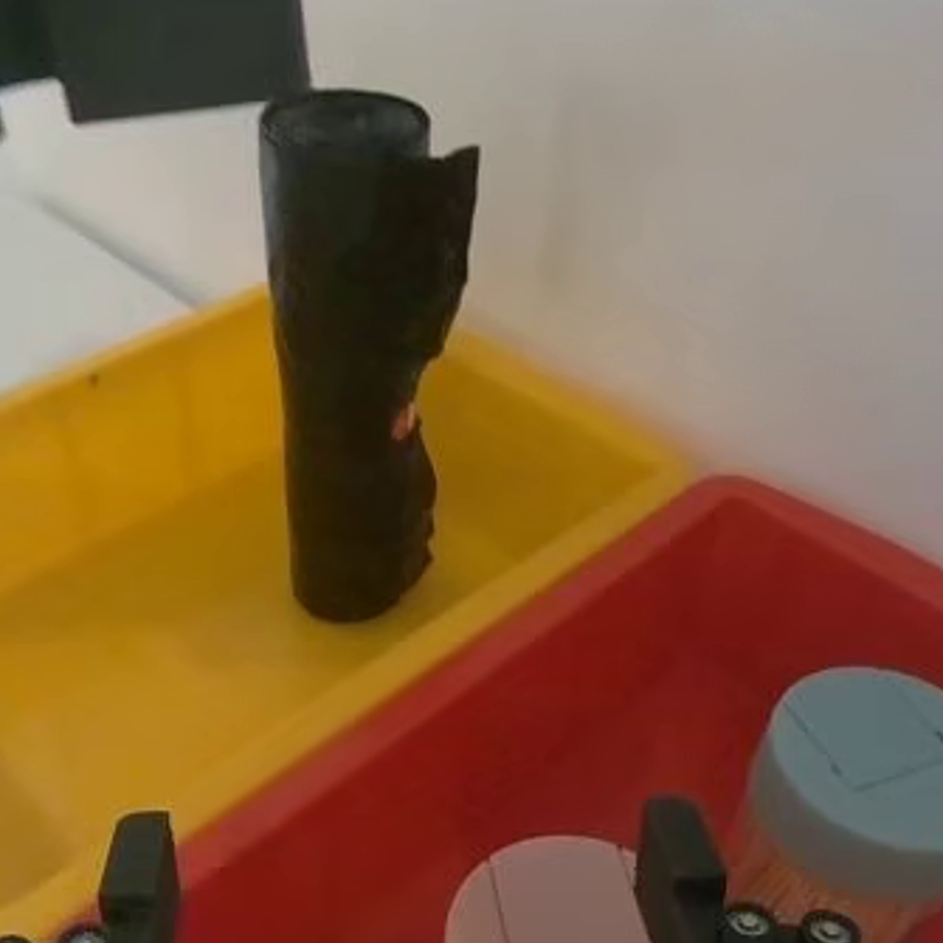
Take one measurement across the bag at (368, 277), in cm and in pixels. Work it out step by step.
Physical span: about 16.1 cm
Opposite edges: (368, 91), (368, 620)
Span in pixels = 620 - 91 = 529 px
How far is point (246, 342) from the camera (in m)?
0.403
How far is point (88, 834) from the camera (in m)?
0.316
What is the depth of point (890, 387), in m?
0.293
